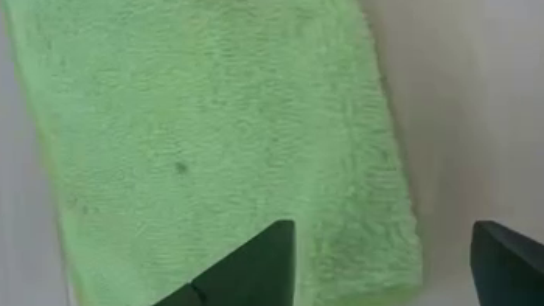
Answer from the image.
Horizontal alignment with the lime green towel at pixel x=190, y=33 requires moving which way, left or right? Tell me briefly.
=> To grasp the lime green towel at pixel x=190, y=33, the jaws have to slide left.
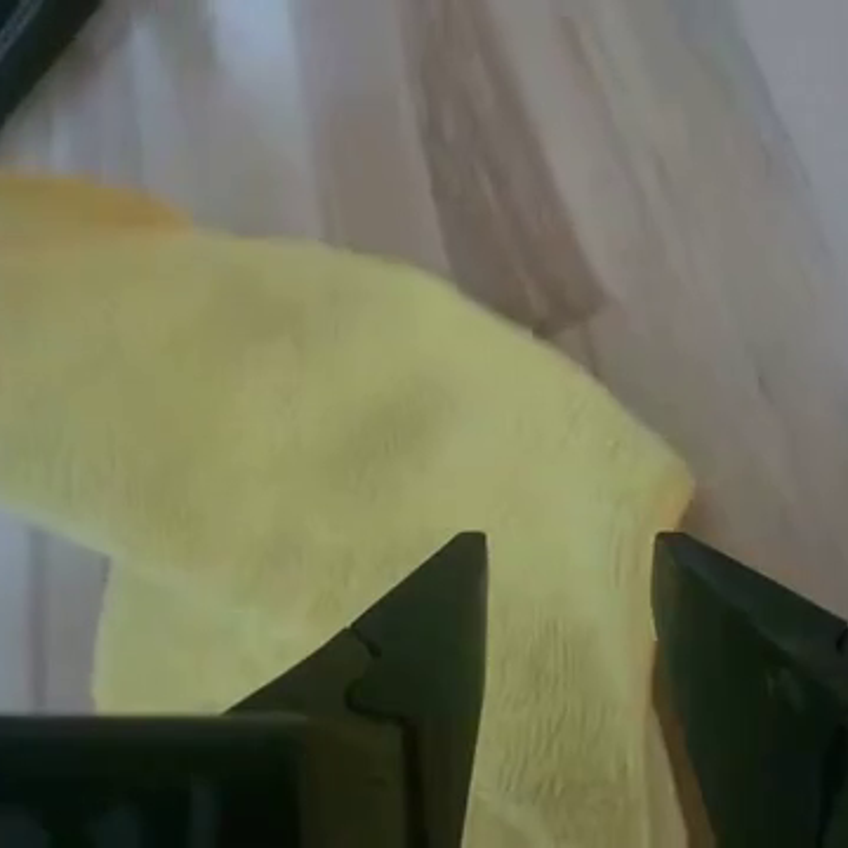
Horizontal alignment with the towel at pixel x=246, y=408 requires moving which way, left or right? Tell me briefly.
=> To grasp the towel at pixel x=246, y=408, the jaws have to slide left.
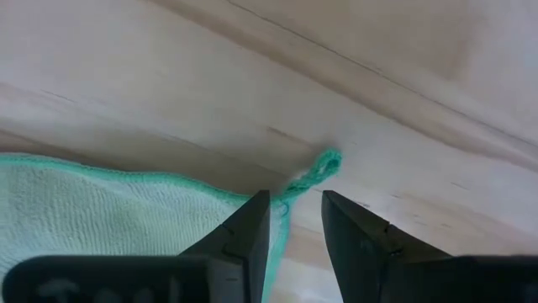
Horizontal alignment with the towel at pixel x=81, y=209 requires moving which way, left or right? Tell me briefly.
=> To grasp the towel at pixel x=81, y=209, the jaws have to slide left.
